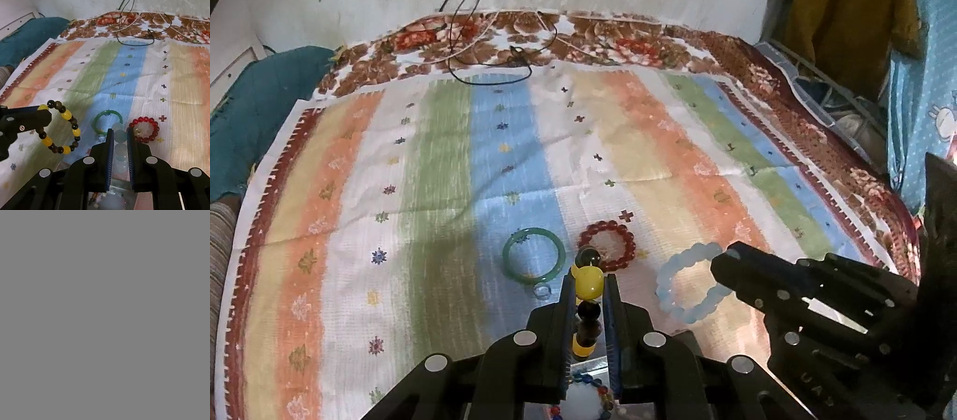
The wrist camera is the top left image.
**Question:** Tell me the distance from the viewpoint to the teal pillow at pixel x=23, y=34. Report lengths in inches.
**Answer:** 29.4 inches

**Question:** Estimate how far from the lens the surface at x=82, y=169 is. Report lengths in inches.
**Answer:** 2.9 inches

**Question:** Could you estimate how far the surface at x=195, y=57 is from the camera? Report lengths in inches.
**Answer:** 18.9 inches

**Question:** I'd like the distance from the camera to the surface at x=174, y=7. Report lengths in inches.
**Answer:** 26.8 inches

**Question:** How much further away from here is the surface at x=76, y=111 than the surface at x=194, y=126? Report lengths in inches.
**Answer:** 4.2 inches

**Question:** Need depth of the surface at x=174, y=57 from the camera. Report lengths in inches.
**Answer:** 19.6 inches

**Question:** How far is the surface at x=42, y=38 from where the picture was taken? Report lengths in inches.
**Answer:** 31.4 inches

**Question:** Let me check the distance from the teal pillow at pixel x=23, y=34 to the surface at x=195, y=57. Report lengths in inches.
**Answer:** 39.3 inches

